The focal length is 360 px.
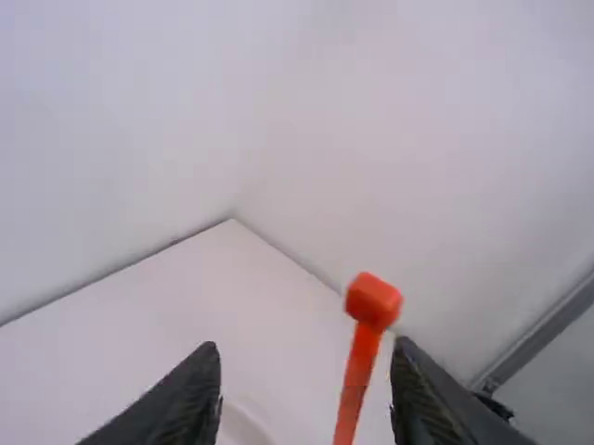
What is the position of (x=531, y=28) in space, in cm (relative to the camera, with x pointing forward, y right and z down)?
(71.1, 44.8, -39.3)

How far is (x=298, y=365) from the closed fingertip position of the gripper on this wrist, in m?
0.624

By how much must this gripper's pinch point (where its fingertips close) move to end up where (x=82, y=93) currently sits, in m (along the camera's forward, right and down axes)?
(0.288, -0.238, -0.176)

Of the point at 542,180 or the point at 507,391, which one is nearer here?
the point at 542,180

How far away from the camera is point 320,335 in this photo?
31.23 inches

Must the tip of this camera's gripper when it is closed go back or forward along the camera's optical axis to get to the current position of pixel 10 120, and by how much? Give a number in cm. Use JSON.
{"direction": "forward", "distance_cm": 23.9}

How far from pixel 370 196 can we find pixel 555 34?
1.590ft

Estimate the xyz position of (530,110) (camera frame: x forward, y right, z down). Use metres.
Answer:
(0.745, 0.468, -0.240)

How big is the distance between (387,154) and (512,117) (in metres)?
0.269

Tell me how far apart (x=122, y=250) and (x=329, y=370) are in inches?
17.54

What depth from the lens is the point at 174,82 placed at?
500 millimetres

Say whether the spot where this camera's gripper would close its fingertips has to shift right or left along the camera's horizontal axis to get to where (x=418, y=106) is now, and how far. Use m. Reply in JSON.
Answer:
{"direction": "right", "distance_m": 0.252}

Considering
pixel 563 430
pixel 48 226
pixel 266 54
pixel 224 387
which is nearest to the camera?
pixel 48 226

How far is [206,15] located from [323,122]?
44.0cm

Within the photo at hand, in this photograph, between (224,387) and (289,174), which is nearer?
(224,387)

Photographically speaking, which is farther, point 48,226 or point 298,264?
point 298,264

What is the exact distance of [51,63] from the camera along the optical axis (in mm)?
336

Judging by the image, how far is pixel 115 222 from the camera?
567mm

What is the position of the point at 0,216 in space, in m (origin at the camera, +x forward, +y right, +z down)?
(0.383, -0.325, -0.010)

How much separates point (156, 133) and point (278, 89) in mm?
374

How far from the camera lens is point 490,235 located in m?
0.832

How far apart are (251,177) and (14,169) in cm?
63.5

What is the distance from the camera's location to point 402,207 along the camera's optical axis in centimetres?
87.7

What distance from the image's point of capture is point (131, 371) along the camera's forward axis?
0.493 meters

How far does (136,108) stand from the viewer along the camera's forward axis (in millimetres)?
466

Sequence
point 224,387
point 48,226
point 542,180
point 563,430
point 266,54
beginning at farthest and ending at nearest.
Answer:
point 563,430 → point 542,180 → point 266,54 → point 224,387 → point 48,226

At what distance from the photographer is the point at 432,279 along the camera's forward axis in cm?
90.0
